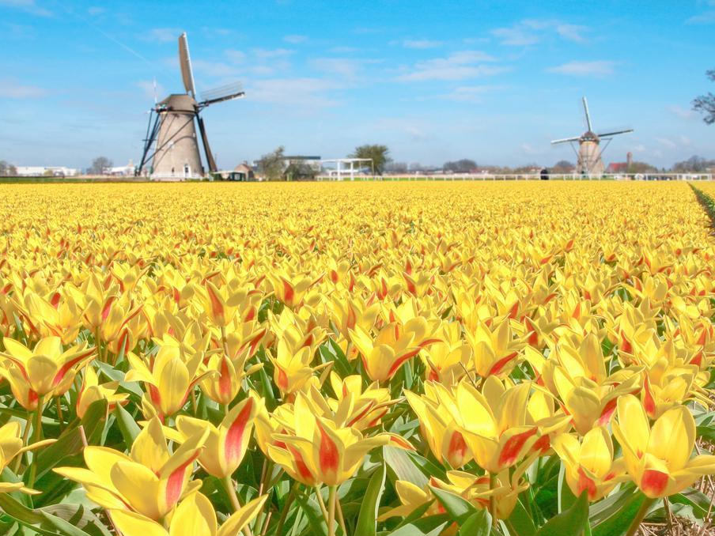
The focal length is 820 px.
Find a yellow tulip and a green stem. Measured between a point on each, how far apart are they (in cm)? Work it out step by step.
Yellow tulip: pixel (140, 473), depth ≈ 50.7 cm
Green stem: pixel (36, 440), depth ≈ 71.7 cm
Gap in the image plane ≈ 13.6 cm
Depth gap = 71.7 - 50.7 = 21.0 cm
Straight-line distance = sqrt(gap in the image plane^2 + depth gap^2) = sqrt(13.6^2 + 21.0^2) = 25.0 cm
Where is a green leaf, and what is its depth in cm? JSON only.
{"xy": [73, 439], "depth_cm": 68.8}
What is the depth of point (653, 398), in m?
0.694
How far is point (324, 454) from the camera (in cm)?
54.9
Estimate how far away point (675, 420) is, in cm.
56.3
